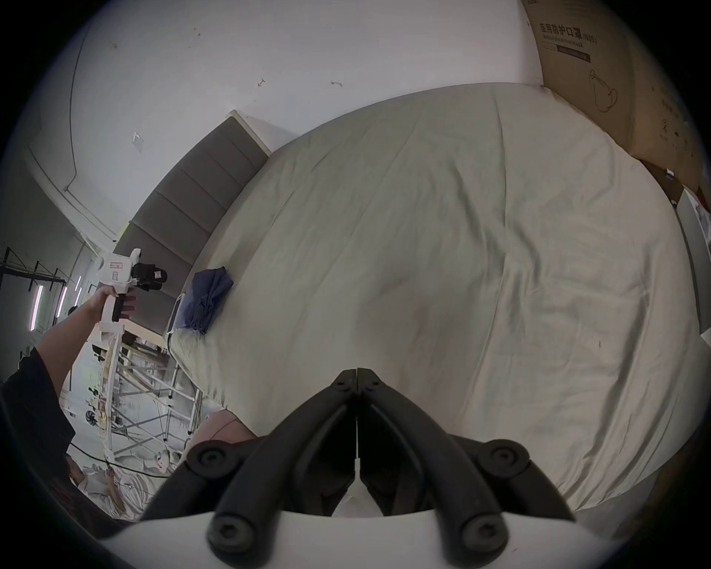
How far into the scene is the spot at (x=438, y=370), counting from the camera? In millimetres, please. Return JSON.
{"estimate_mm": 182}
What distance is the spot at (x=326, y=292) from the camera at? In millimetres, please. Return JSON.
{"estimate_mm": 293}
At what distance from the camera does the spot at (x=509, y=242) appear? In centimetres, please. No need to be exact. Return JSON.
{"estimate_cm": 20}
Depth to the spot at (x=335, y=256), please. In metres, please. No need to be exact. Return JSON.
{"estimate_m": 0.32}
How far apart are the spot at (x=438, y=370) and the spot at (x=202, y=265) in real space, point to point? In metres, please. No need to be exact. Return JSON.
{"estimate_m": 0.82}
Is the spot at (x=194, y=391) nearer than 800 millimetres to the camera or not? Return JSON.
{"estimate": false}
